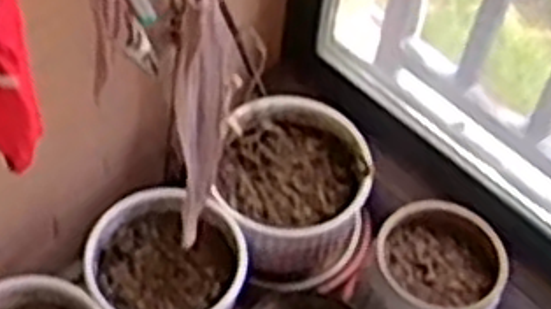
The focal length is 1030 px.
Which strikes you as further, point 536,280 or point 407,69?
point 407,69

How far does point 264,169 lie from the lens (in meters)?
1.57

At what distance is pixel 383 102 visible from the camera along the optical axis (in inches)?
63.56

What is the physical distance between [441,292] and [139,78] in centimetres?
54.9

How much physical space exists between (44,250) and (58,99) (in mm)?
235

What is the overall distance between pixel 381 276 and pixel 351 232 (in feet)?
0.57

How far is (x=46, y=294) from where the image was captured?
1383 millimetres

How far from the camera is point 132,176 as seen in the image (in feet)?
5.22

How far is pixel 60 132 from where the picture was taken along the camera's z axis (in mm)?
1543

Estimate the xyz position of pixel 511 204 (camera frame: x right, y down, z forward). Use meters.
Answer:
(0.348, 0.075, 1.543)

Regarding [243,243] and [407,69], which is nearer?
[243,243]

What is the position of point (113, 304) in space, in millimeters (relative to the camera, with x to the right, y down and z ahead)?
(-223, 206, 1389)

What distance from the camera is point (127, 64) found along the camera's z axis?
1.55 meters

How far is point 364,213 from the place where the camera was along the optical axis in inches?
64.32

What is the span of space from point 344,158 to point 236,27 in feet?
0.88

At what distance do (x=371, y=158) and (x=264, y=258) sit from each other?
226 millimetres

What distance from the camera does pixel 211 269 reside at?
1432mm

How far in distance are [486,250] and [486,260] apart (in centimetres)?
2.1

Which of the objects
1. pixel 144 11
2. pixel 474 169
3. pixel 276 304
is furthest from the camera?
pixel 474 169

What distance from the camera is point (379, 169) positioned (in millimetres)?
1633

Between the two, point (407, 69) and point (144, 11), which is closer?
point (144, 11)

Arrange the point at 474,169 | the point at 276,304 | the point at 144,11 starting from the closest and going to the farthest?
the point at 144,11
the point at 276,304
the point at 474,169

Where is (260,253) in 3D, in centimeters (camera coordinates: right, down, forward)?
(-2.2, 14.4, 149.0)
